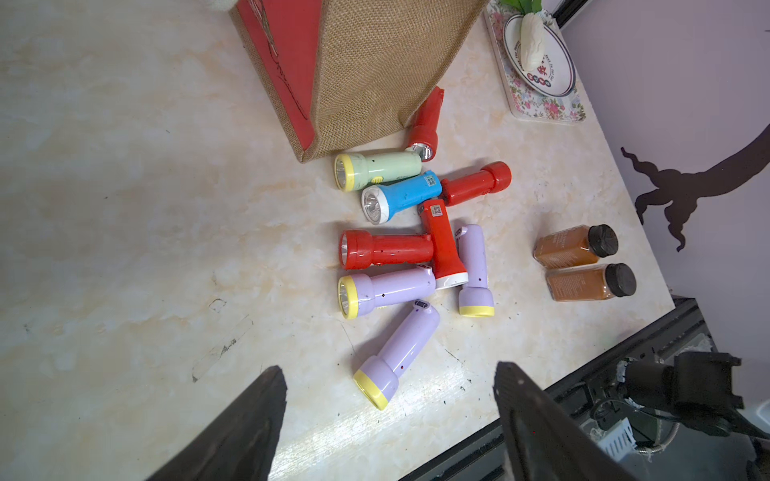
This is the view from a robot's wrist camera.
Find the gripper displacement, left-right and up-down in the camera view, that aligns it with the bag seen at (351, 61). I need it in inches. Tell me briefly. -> Approximately 1.3 inches to the left and 4.2 inches up.
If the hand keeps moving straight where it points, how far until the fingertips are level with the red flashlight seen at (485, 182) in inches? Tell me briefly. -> 13.4 inches.
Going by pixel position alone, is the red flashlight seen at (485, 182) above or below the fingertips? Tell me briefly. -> The red flashlight seen at (485, 182) appears above the fingertips in the shot.
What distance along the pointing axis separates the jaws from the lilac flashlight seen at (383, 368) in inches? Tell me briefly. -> Roughly 5.3 inches.
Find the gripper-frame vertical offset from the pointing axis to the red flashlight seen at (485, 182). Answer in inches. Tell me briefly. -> Shift 1.5 inches down.
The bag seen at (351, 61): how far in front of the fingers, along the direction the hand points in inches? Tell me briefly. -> About 8.7 inches along the axis.
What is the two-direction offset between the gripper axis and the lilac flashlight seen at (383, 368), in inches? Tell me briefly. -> It's 0.2 inches to the left and 6.6 inches down.
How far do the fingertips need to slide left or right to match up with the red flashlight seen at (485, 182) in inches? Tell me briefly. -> Looks like 5.9 inches to the right.
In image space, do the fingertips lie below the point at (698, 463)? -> No.
